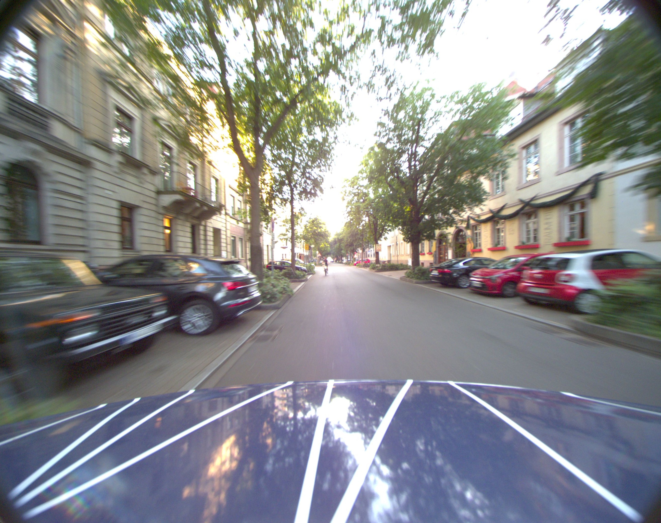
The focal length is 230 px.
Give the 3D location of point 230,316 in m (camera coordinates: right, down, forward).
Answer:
(-2.02, 1.04, 4.62)

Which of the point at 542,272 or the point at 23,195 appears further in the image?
the point at 23,195

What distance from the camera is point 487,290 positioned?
8316 mm

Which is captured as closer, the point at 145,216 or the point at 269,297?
the point at 269,297

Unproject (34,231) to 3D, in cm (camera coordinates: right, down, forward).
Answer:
(-871, -95, 680)

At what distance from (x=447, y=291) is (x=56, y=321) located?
11712 millimetres

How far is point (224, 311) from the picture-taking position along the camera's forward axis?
4.63m

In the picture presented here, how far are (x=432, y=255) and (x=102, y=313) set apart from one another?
88.4 ft

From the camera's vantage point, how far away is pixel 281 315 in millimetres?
7267

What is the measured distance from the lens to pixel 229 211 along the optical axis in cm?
1939

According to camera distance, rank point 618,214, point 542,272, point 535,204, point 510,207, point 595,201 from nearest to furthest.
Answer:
1. point 542,272
2. point 618,214
3. point 595,201
4. point 535,204
5. point 510,207

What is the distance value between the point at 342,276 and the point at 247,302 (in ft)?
51.8

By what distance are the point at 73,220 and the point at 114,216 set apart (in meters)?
1.35

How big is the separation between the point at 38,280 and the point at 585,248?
17037 millimetres

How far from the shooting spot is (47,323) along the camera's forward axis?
7.99 ft

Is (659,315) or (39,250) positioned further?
(39,250)

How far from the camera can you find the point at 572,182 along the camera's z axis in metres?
10.9

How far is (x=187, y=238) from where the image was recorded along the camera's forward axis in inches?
530

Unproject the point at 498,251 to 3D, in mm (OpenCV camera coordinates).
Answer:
(11324, -842, 15718)

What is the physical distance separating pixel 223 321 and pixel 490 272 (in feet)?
30.2

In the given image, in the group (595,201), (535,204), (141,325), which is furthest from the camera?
(535,204)

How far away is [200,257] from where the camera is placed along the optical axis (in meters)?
14.8

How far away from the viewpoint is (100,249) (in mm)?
8225
